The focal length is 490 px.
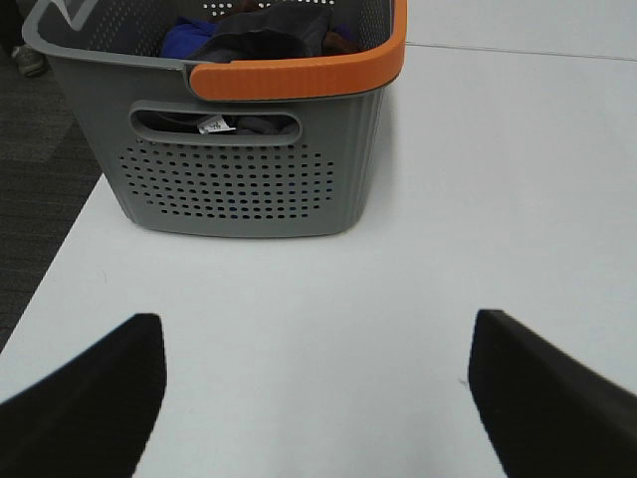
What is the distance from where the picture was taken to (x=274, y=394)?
36.6 centimetres

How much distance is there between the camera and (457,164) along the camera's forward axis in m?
0.536

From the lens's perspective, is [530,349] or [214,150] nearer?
[530,349]

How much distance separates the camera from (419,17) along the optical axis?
29.59 inches

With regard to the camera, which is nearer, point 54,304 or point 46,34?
point 46,34

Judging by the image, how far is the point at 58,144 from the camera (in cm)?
159.4

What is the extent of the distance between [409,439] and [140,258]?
27.3 centimetres

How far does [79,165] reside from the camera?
1.532 m

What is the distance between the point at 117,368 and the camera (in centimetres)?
9.4

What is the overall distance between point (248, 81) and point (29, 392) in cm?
25.4

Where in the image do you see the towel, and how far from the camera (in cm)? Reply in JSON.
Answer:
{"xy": [267, 34], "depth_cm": 47.5}

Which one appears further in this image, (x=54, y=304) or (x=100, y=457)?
(x=54, y=304)

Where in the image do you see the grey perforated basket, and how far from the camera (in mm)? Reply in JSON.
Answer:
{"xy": [249, 188], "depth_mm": 400}

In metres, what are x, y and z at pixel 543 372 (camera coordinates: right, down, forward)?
(0.041, 0.028, 0.088)

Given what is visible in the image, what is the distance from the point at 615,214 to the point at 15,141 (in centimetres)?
170.1

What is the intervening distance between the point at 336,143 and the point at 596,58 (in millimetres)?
510

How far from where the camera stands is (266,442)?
0.344 metres

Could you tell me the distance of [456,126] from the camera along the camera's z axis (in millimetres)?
579

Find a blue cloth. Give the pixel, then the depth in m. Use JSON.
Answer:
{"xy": [184, 40], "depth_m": 0.547}

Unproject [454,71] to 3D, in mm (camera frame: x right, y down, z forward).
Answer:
(183, -194, 656)
